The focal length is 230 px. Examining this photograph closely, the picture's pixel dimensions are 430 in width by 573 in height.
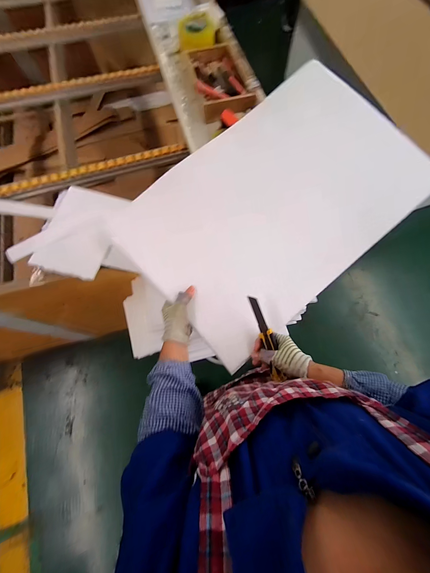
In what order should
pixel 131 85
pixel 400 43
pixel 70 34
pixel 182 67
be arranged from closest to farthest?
pixel 182 67 < pixel 70 34 < pixel 400 43 < pixel 131 85

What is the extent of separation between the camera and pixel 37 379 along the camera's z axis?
4.495 feet

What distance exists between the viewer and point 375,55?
4.300 feet

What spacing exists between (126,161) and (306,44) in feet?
6.41

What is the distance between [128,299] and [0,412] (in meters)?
1.21

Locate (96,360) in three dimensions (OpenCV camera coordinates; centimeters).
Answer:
(-70.5, 44.3, 139.4)

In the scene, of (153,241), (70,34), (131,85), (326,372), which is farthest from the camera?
(131,85)

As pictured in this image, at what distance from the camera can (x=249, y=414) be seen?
0.949ft

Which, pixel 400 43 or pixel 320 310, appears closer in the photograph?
pixel 400 43

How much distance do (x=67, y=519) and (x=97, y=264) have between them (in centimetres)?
137.6

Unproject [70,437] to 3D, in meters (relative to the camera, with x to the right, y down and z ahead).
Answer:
(-0.779, 0.813, 1.264)

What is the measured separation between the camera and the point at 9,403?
130.4cm

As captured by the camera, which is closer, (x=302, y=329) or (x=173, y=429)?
(x=173, y=429)

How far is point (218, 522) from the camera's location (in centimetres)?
19.8

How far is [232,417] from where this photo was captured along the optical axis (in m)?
0.29

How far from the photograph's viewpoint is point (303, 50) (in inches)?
70.00

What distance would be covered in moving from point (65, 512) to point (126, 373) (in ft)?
2.22

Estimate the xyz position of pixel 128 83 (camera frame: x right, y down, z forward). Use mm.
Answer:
(-598, -1395, 1615)

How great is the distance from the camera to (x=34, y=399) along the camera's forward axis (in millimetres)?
1334

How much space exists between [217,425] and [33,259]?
63.3 cm

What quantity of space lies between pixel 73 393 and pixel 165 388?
1.25 meters

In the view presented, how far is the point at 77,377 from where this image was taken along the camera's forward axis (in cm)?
136.5

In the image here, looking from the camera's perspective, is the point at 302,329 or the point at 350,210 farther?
the point at 302,329
